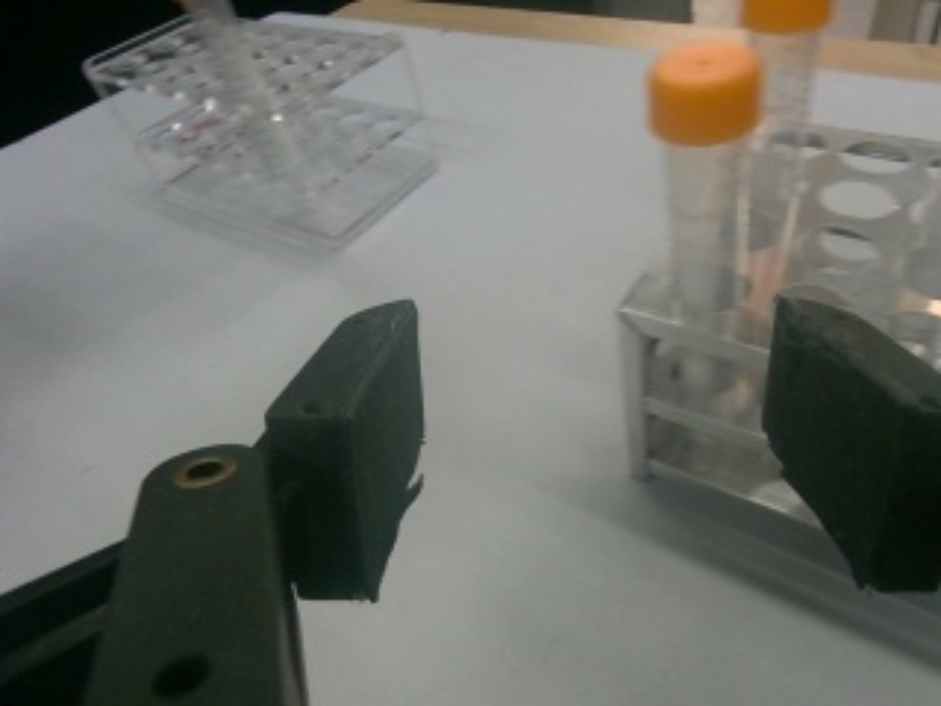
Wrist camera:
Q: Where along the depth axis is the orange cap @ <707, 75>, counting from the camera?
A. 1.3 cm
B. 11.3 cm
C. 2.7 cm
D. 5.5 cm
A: B
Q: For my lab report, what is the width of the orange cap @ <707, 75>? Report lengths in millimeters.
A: 19 mm
